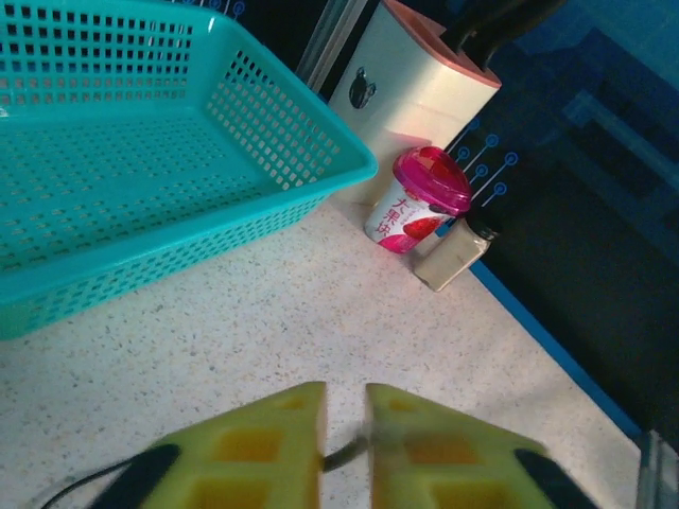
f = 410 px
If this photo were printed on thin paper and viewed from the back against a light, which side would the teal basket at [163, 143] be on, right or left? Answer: right
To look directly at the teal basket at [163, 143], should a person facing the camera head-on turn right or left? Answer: right
